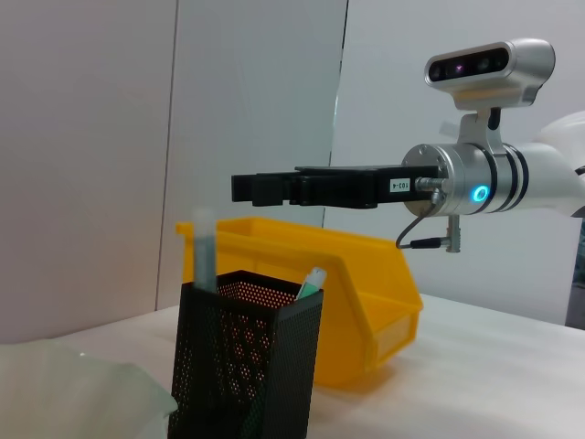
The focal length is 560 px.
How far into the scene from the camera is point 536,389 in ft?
1.786

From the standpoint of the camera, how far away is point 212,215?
723mm

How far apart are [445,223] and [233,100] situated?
1.332 feet

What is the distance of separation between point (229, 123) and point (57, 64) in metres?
0.257

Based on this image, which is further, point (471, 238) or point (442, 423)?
point (471, 238)

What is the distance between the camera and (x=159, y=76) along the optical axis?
2.013ft

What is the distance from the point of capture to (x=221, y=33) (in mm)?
690

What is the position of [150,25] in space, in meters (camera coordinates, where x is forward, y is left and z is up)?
(0.594, 0.144, 0.208)

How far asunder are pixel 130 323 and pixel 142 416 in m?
0.304

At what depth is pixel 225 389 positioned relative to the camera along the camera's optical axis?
350 mm

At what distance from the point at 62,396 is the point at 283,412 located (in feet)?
0.468

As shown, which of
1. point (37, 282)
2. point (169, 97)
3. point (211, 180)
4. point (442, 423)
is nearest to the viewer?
point (442, 423)

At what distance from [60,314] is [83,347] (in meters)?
0.044

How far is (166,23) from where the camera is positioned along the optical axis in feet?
2.008

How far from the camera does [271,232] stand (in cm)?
64.8

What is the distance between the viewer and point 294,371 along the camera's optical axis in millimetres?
369

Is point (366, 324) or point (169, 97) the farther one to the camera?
point (169, 97)

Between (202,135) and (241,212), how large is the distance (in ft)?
0.451

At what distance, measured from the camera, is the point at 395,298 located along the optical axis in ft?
1.896

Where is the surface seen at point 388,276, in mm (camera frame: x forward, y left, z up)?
(579, -107, -57)

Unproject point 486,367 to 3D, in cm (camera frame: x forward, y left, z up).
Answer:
(59.2, -21.1, -15.3)

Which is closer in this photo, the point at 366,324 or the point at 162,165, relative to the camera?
the point at 366,324

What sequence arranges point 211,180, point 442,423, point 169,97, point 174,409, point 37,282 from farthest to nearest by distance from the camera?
1. point 211,180
2. point 169,97
3. point 37,282
4. point 442,423
5. point 174,409
